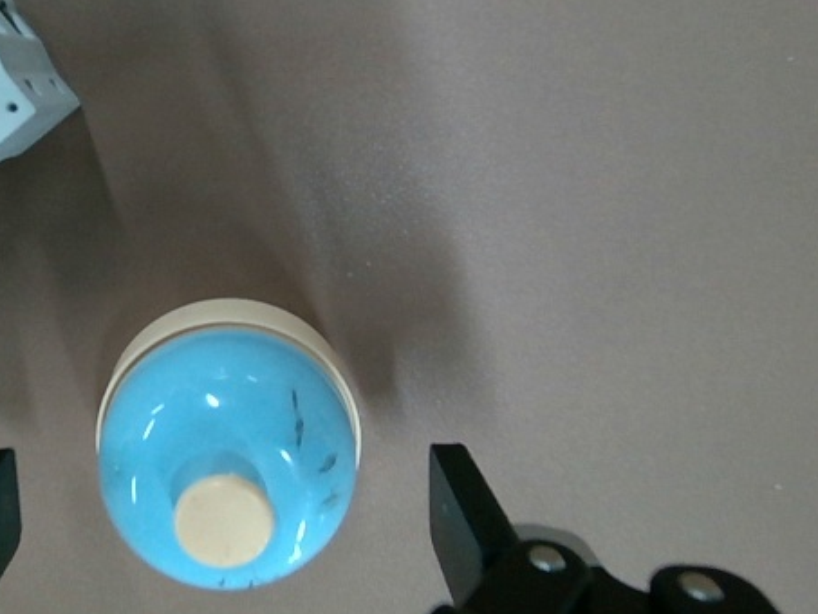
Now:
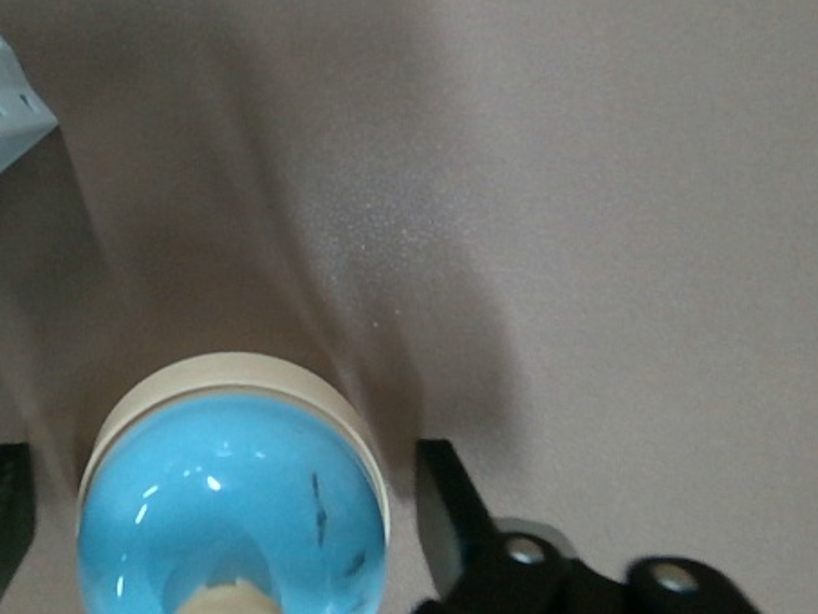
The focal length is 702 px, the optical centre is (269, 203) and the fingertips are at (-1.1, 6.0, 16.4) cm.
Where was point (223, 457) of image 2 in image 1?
[219, 379]
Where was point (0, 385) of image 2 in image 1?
[31, 326]
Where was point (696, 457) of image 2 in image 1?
[626, 390]
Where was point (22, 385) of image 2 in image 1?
[50, 326]
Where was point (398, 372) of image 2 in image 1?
[370, 315]
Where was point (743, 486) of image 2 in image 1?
[666, 415]
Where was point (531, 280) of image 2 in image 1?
[483, 237]
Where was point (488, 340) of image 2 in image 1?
[446, 288]
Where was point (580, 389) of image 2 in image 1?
[526, 330]
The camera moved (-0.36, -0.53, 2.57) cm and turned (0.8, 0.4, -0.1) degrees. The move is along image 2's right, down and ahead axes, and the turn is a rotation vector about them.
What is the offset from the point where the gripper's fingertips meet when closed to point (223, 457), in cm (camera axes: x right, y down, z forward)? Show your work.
Match in image 1: (219, 379)
Lens distortion: small
Corrected for the turn = (219, 379) rotated by (-0.8, -0.4, 0.1) degrees = (214, 389)
Shift in y = 389 - 457 = -68 px
Pixels from centre = 389 - 203 = 186 px
Depth = (focal length * move down - pixels from centre * move ahead) / shift = (702 * (-0.53) - 186 * 2.57) / (-68) = (-372.06 - 478.02) / (-68) = -850.08 / (-68) = 12.5 cm
Right of the camera = (x - centre x) * depth / focal length = (223 - 269) * 12.5 / 702 = -0.8 cm
Down from the camera = (y - centre y) * depth / focal length = (457 - 203) * 12.5 / 702 = 4.5 cm
Offset = (right, down, depth) - fingertips = (-0.8, 4.5, 12.5) - (-1.1, 6.0, 16.4) = (0.3, -1.5, -3.9) cm
Between the fingers? no
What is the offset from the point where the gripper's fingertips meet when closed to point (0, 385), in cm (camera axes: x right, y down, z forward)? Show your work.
Match in image 1: (31, 326)
Lens distortion: small
Corrected for the turn = (31, 326) rotated by (-0.8, -0.4, 0.1) degrees = (25, 336)
Shift in y = 336 - 385 = -49 px
Pixels from centre = 336 - 203 = 133 px
Depth = (focal length * move down - pixels from centre * move ahead) / shift = (702 * (-0.53) - 133 * 2.57) / (-49) = (-372.06 - 341.81) / (-49) = -713.87 / (-49) = 14.6 cm
Right of the camera = (x - centre x) * depth / focal length = (0 - 269) * 14.6 / 702 = -5.6 cm
Down from the camera = (y - centre y) * depth / focal length = (385 - 203) * 14.6 / 702 = 3.8 cm
Offset = (right, down, depth) - fingertips = (-5.6, 3.8, 14.6) - (-1.1, 6.0, 16.4) = (-4.5, -2.2, -1.8) cm
Between the fingers? no
